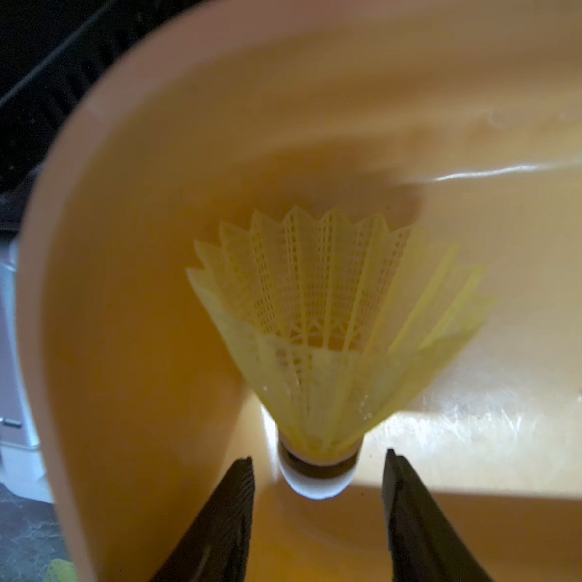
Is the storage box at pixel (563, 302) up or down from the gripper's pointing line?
You'd move up.
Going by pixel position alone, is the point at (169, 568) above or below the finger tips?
The point at (169, 568) appears below the finger tips in the photo.
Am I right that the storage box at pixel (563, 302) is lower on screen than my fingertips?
No.
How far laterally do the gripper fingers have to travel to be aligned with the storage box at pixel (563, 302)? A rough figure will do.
About 7 cm right.
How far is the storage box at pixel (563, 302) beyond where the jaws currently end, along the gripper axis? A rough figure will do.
Looks like 2 cm.
